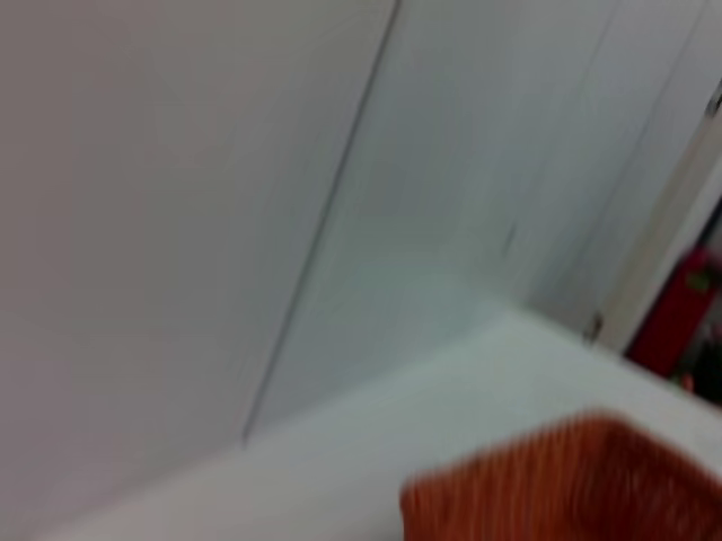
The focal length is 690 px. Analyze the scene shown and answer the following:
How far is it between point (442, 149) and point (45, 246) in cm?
34.4

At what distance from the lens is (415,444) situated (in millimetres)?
671

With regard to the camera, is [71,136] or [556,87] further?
[556,87]

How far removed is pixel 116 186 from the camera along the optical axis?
1.151 feet

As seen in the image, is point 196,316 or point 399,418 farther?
point 399,418

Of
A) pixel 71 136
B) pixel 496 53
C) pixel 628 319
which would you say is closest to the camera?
pixel 71 136

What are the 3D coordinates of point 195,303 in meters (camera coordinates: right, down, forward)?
(-0.101, 0.019, 0.439)

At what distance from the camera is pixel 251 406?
552mm

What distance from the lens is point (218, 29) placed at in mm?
352

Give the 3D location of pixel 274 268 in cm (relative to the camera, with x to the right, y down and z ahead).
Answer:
(-5.6, -0.3, 48.4)

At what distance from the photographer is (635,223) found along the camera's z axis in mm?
1216

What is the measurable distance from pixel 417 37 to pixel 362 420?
1.209 ft

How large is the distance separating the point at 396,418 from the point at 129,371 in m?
0.350

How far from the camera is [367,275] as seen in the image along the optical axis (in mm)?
583

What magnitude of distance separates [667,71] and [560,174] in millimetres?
251

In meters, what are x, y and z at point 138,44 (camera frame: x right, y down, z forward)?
(-0.100, -0.107, 0.322)

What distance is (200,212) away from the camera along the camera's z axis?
0.403 metres

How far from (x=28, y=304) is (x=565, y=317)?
38.74 inches

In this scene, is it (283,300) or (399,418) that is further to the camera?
(399,418)

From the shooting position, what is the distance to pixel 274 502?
0.526 m

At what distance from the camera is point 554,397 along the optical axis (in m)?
0.890

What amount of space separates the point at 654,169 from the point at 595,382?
38.4cm

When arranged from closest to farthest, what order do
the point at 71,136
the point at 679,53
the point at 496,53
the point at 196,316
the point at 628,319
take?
the point at 71,136 → the point at 196,316 → the point at 496,53 → the point at 679,53 → the point at 628,319
